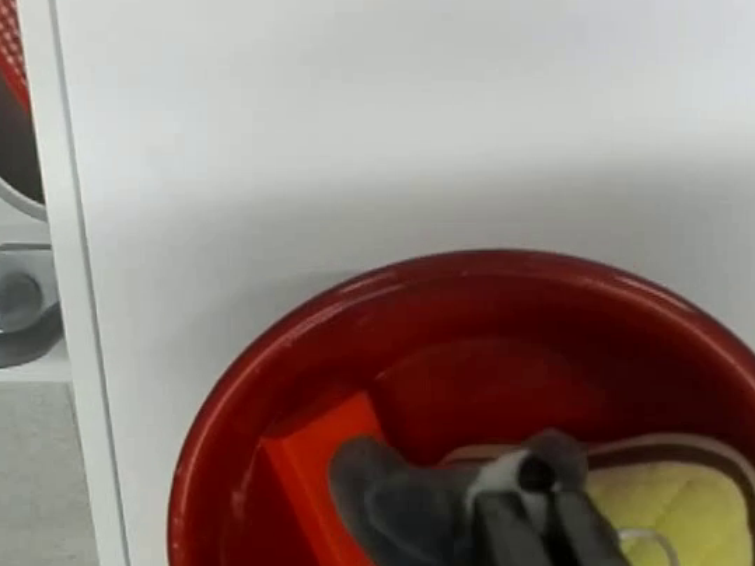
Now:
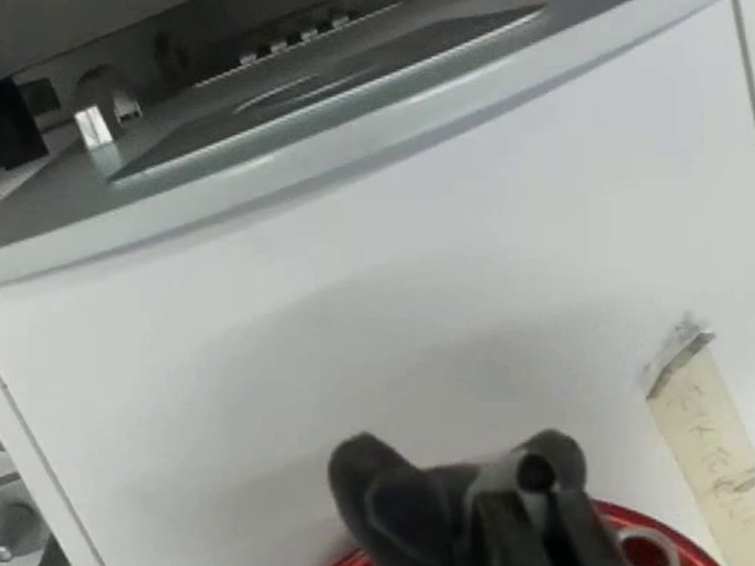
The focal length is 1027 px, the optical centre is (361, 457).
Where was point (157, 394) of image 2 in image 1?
[222, 34]
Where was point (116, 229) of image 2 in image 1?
out of view
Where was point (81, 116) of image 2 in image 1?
out of view
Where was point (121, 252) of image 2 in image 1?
out of view
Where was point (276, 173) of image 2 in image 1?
out of view
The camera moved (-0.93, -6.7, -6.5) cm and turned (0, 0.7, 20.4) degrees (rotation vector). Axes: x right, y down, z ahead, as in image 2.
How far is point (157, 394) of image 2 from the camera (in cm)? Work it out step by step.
Match in image 1: (222, 34)
Lens distortion: small
Corrected for the turn = (222, 34) rotated by (0, -0.7, -20.4) degrees = (70, 110)
Shift in y = 110 - 394 = -284 px
Pixels from centre = 110 - 457 = -347 px
Depth = (focal length * move down - pixels from centre * move ahead) / shift = (1027 * (-6.7) - (-347) * (-6.5)) / (-284) = (-6880.9 - 2255.5) / (-284) = -9136.4 / (-284) = 32.2 cm
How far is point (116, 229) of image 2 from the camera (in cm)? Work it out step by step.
Match in image 1: out of view, so can't triangulate
Estimated depth ~ 25.8 cm
